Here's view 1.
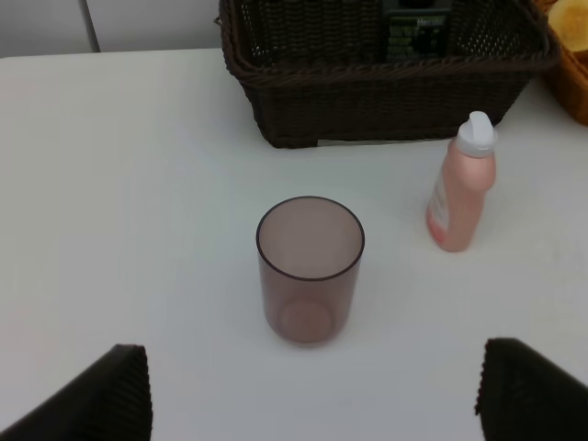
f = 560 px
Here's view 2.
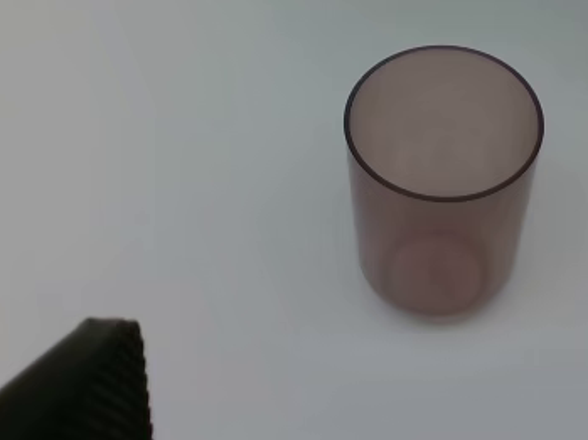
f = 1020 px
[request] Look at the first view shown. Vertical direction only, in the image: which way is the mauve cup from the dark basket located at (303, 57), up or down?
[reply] down
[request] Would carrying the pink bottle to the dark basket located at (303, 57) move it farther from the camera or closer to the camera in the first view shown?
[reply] farther
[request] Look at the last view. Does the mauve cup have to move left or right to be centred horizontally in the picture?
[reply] left
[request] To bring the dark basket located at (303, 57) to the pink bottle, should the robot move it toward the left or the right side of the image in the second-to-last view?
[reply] right
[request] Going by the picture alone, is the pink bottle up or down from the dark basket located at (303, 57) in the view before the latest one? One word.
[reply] down
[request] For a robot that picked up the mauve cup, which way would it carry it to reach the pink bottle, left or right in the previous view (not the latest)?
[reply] right
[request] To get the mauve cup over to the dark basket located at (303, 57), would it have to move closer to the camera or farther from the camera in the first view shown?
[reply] farther
